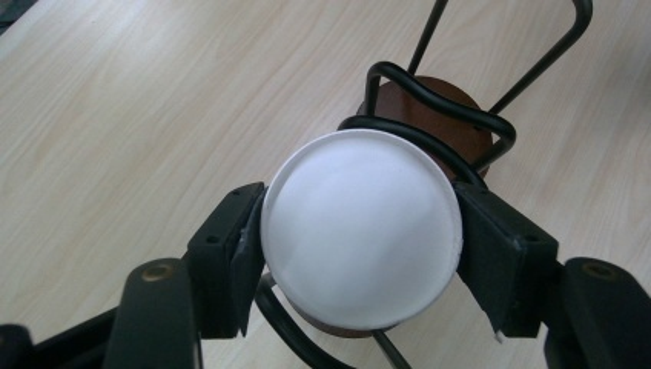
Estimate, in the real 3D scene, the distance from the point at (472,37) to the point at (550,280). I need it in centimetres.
27.5 centimeters
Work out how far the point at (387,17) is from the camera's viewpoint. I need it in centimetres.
29.4 centimeters
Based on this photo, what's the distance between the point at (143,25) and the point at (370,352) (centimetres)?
32.8 centimeters
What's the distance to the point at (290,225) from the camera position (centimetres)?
8.7 centimeters
